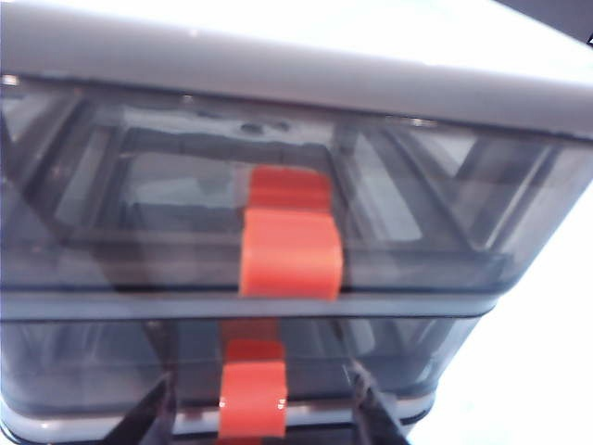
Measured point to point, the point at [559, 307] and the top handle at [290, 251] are 0.258m apart.
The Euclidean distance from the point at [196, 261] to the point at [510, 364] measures 0.200m.
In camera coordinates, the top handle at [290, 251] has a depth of 0.094m.
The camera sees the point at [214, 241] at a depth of 0.105m.
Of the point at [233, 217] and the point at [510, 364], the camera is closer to the point at [233, 217].
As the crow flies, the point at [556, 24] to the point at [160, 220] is 0.655m.
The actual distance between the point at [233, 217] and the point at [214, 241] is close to 0.008m.
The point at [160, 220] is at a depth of 0.101m.
